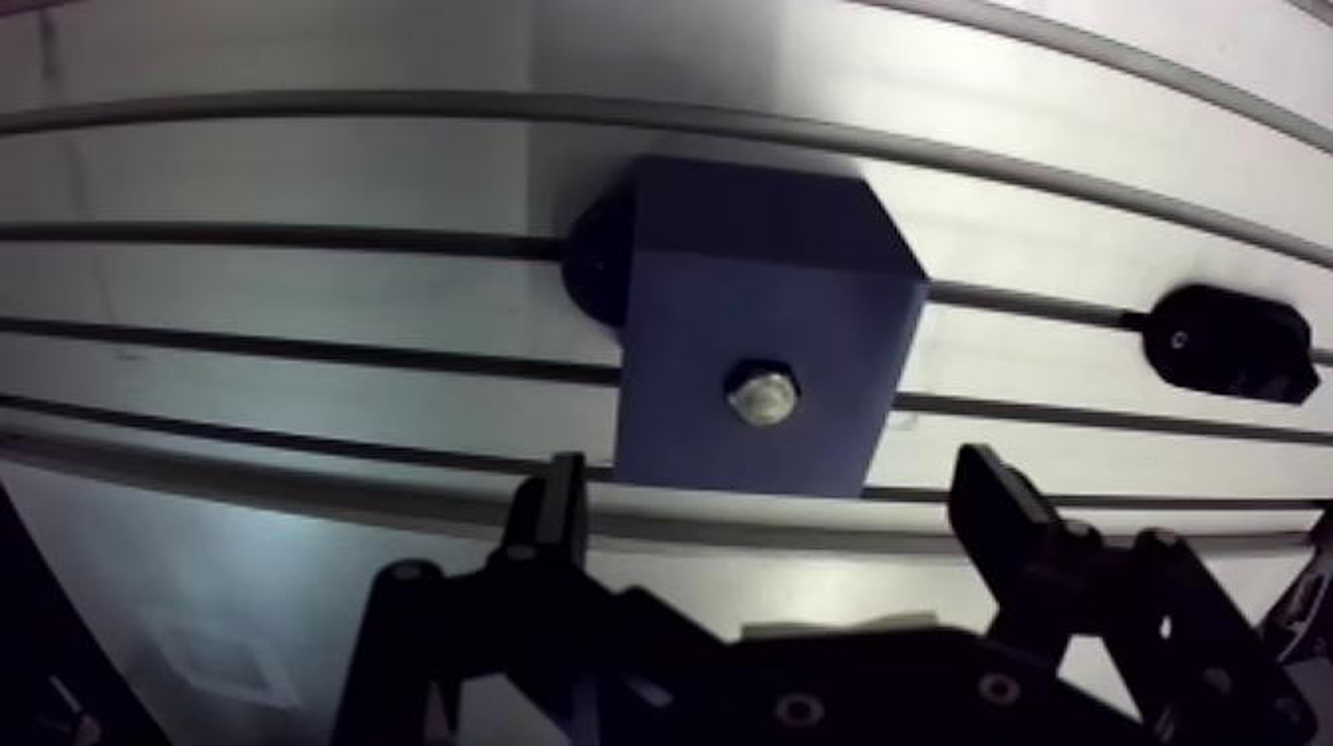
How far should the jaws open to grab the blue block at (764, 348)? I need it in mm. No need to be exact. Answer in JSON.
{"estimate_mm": 73}
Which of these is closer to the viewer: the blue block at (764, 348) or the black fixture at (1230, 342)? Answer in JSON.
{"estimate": "blue block"}
